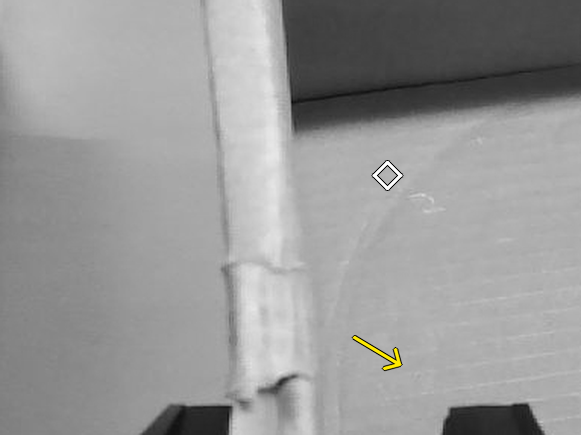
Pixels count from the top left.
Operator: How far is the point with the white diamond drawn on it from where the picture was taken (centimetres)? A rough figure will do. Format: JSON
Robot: {"value_cm": 33}
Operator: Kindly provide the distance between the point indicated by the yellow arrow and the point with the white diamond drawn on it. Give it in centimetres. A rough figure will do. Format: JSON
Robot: {"value_cm": 9}
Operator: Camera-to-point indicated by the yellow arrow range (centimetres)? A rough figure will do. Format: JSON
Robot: {"value_cm": 28}
